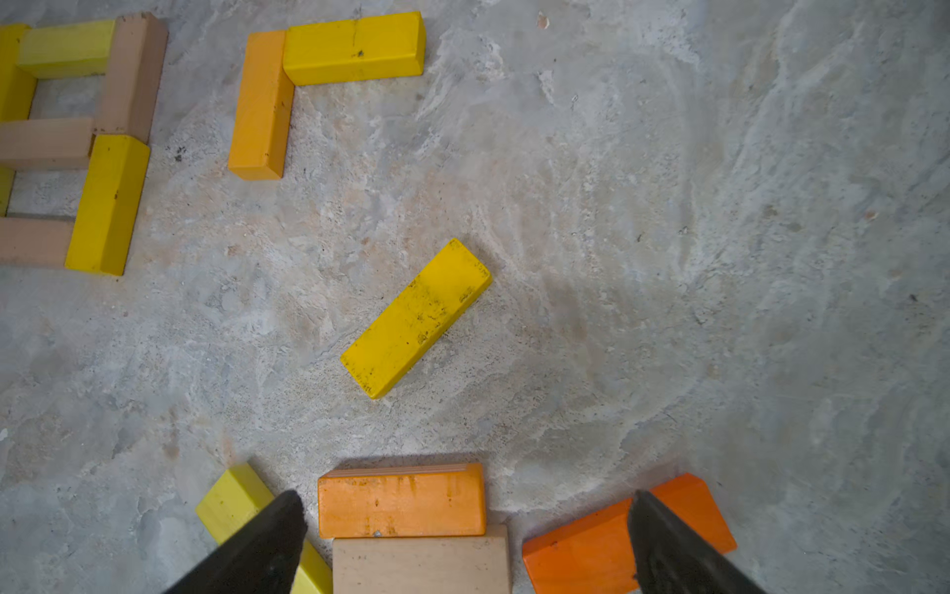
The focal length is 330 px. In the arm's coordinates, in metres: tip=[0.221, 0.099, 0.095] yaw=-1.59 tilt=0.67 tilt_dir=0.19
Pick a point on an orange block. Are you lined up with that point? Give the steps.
Orange block: at (413, 500)
Spot straight below the gripper: (488, 447)
Offset right in the image ~ -0.038 m
Offset up in the image ~ -0.024 m
Image right, in the arm's axes = (cos(yaw), sin(yaw)) = (cos(-1.59), sin(-1.59)) = (-0.019, -1.000)
Image up, in the arm's axes = (-sin(yaw), cos(yaw)) = (1.000, -0.019)
Move = offset right * image right + offset up * image up = -0.038 * (-0.019, -1.000) + (-0.024) * (1.000, -0.019) = (-0.023, 0.038) m
Target = tip + move = (0.221, 0.099) + (-0.023, 0.038) = (0.198, 0.137) m
Distance to move = sqrt((-0.023)**2 + 0.038**2) = 0.044 m
Lined up (within 0.02 m)? 0.044 >= 0.02, so no
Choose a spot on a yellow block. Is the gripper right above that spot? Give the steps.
Yellow block: at (453, 279)
Spot straight below the gripper: (488, 447)
Offset right in the image ~ -0.018 m
Offset up in the image ~ 0.084 m
Image right, in the arm's axes = (cos(yaw), sin(yaw)) = (cos(-1.59), sin(-1.59)) = (-0.019, -1.000)
Image up, in the arm's axes = (-sin(yaw), cos(yaw)) = (1.000, -0.019)
Move = offset right * image right + offset up * image up = -0.018 * (-0.019, -1.000) + 0.084 * (1.000, -0.019) = (0.084, 0.016) m
Target = tip + move = (0.221, 0.099) + (0.084, 0.016) = (0.305, 0.115) m
Distance to move = sqrt(0.084**2 + 0.016**2) = 0.086 m
Lined up (within 0.02 m)? 0.086 >= 0.02, so no
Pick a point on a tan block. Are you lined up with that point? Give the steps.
Tan block: at (136, 56)
Spot straight below the gripper: (488, 447)
Offset right in the image ~ -0.252 m
Offset up in the image ~ 0.247 m
Image right, in the arm's axes = (cos(yaw), sin(yaw)) = (cos(-1.59), sin(-1.59)) = (-0.019, -1.000)
Image up, in the arm's axes = (-sin(yaw), cos(yaw)) = (1.000, -0.019)
Move = offset right * image right + offset up * image up = -0.252 * (-0.019, -1.000) + 0.247 * (1.000, -0.019) = (0.252, 0.247) m
Target = tip + move = (0.221, 0.099) + (0.252, 0.247) = (0.473, 0.346) m
Distance to move = sqrt(0.252**2 + 0.247**2) = 0.353 m
Lined up (within 0.02 m)? 0.353 >= 0.02, so no
